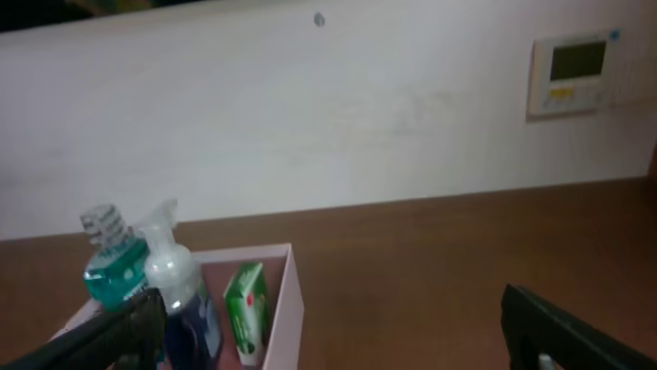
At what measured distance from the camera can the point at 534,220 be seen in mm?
522

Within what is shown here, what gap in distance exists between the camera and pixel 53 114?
0.620 metres

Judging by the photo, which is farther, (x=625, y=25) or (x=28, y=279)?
(x=28, y=279)

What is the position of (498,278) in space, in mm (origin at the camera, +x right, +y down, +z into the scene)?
(214, 117, 411)

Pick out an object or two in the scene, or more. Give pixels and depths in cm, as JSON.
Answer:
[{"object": "wall thermostat", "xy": [572, 71], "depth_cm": 53.9}, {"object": "green packet", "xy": [243, 306], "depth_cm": 30.9}]

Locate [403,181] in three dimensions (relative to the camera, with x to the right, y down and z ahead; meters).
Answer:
(0.150, -0.005, 0.637)

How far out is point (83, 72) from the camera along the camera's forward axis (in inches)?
23.19

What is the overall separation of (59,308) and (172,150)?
30.6 cm

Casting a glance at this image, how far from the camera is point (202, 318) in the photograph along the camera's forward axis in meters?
0.317

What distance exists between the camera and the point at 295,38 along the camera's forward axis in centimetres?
55.3

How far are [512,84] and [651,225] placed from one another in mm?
285

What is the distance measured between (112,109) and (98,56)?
9.3 cm

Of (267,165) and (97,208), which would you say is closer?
(97,208)

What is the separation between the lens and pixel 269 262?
379mm

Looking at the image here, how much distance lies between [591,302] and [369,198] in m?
0.373

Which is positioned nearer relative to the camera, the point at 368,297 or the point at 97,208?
the point at 97,208

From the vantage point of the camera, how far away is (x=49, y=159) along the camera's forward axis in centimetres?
65.4

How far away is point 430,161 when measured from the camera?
2.033 ft
